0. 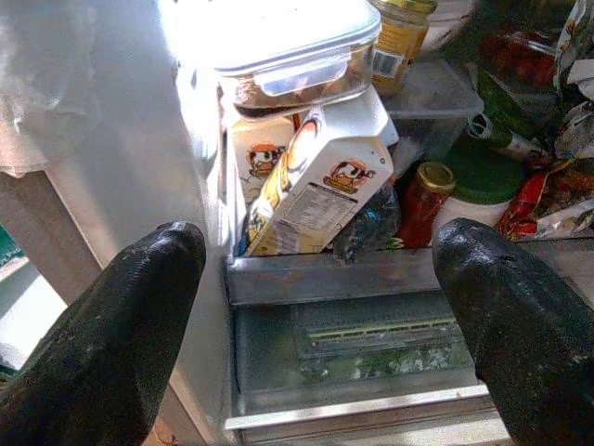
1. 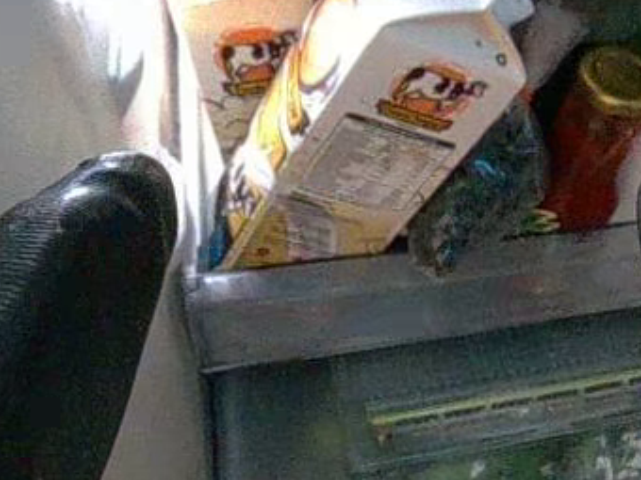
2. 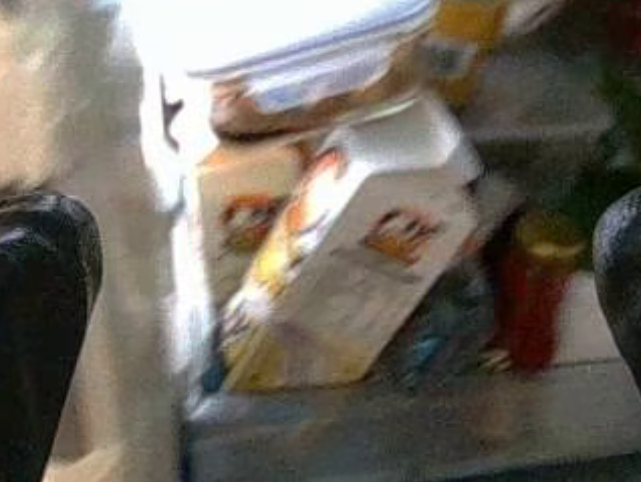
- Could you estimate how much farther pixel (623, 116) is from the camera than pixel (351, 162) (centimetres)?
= 7.1
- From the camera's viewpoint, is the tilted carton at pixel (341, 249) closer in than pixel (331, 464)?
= yes
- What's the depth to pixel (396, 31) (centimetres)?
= 39.3
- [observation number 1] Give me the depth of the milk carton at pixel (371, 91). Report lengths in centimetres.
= 29.2
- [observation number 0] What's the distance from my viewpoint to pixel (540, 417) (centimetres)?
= 6.3
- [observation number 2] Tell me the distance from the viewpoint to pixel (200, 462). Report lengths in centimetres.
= 49.5
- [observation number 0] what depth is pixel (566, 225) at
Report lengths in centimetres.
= 39.6
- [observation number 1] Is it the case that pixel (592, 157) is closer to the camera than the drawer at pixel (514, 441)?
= yes
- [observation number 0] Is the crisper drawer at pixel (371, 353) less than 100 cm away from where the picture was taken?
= yes
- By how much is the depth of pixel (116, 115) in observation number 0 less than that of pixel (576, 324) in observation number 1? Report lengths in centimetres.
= 33.5
